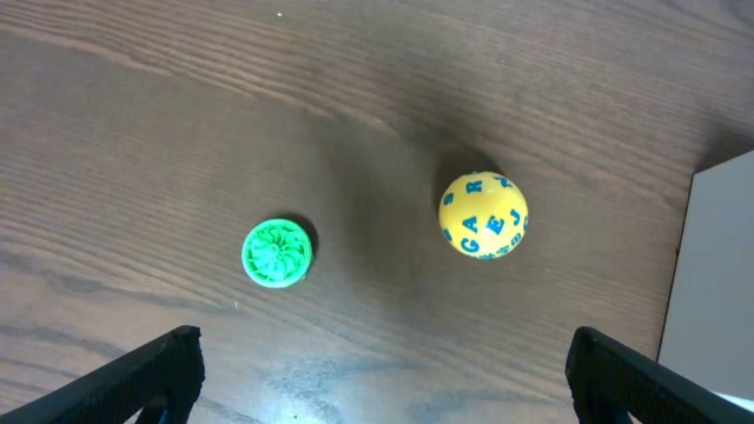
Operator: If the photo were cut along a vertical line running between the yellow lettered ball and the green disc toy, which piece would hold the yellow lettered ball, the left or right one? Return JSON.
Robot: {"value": "right"}
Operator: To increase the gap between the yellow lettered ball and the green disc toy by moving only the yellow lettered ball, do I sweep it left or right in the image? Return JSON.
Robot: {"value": "right"}
